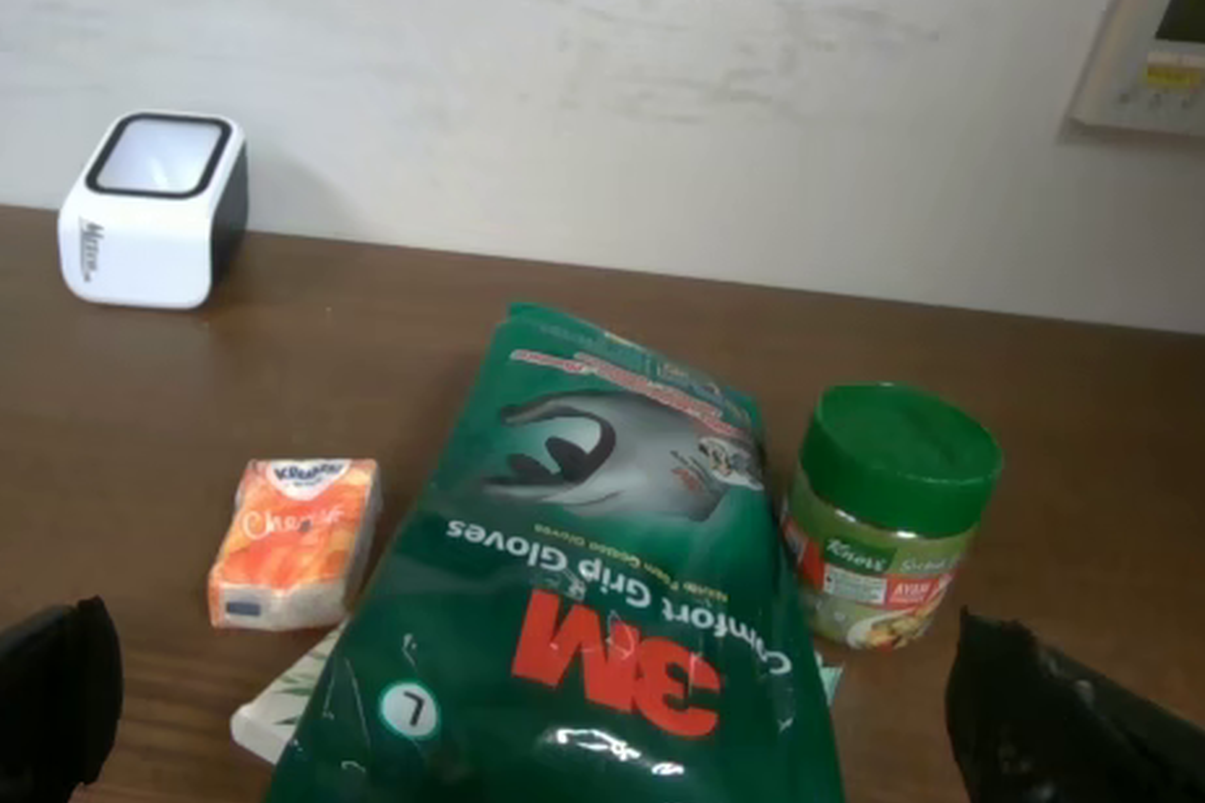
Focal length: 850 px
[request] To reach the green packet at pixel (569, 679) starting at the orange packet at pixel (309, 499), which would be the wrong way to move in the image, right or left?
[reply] left
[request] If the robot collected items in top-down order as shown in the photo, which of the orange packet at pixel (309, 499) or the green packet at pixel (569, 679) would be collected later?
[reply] the green packet
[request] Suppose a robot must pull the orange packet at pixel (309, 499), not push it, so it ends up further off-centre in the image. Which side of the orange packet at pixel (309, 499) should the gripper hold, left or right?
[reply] left
